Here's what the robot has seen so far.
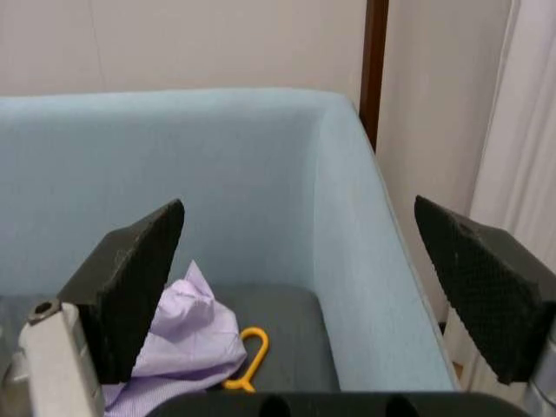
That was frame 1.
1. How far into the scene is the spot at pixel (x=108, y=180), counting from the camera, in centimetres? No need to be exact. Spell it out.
Forty-one centimetres
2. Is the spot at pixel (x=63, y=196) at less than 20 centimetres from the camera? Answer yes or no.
No
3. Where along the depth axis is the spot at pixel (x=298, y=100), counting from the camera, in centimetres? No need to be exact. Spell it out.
Forty-seven centimetres
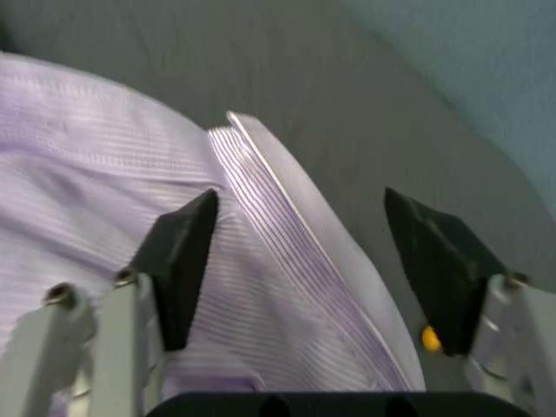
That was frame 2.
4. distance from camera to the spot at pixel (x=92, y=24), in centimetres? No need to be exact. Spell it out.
Twenty-two centimetres
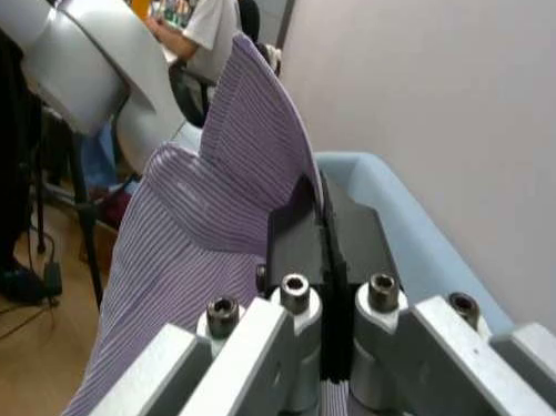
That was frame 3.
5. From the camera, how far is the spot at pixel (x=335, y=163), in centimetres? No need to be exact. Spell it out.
One hundred forty-nine centimetres
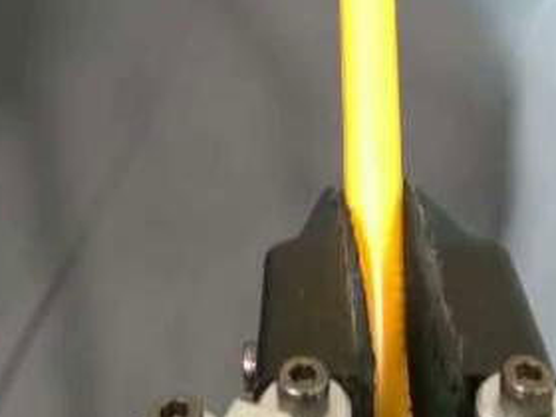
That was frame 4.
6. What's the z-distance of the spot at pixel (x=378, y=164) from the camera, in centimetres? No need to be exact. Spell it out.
Thirteen centimetres
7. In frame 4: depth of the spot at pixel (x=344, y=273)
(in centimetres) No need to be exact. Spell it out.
Eleven centimetres
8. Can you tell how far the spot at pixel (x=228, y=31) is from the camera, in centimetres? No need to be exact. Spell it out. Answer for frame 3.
One hundred ninety-four centimetres
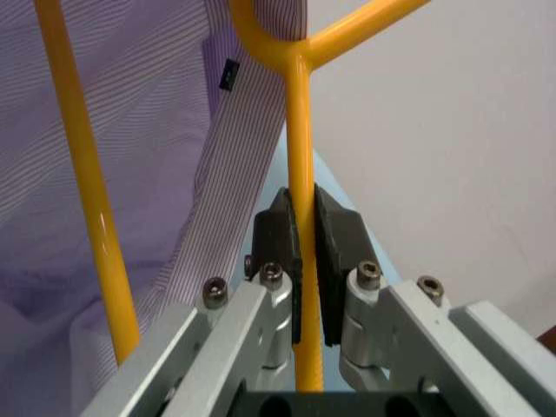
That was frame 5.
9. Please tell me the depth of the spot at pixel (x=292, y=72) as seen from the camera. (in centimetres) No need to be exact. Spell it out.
Thirteen centimetres
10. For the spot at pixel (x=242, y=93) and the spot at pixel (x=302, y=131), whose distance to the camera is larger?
The spot at pixel (x=242, y=93)
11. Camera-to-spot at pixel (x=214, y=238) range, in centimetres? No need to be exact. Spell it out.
Sixteen centimetres
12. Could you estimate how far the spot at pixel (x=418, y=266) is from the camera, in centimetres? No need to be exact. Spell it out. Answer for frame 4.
Eleven centimetres
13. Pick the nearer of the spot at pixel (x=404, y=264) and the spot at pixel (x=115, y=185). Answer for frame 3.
The spot at pixel (x=404, y=264)
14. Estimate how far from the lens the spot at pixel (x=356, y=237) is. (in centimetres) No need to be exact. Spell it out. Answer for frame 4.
Twelve centimetres
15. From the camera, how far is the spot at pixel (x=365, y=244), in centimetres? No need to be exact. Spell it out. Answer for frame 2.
Twenty-two centimetres
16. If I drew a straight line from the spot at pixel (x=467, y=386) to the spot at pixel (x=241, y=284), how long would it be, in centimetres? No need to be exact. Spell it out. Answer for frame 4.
Eighteen centimetres
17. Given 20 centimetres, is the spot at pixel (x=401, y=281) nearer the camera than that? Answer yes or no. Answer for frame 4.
Yes
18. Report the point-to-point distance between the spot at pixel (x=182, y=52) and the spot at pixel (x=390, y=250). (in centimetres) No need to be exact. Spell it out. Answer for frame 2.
Twenty-one centimetres
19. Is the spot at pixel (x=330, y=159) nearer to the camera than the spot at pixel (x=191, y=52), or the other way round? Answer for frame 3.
The spot at pixel (x=330, y=159)
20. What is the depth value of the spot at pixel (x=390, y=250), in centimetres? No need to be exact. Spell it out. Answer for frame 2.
Twenty-two centimetres
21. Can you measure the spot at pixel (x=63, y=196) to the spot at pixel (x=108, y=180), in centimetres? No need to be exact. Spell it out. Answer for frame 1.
Eight centimetres
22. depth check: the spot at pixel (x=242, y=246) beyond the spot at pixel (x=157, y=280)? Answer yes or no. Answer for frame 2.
Yes
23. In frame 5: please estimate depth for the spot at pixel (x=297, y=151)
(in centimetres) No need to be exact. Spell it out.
Thirteen centimetres
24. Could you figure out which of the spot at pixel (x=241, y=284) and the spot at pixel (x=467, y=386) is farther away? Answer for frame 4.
The spot at pixel (x=241, y=284)
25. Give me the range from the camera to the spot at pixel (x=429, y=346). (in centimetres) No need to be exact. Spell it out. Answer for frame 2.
Twenty centimetres
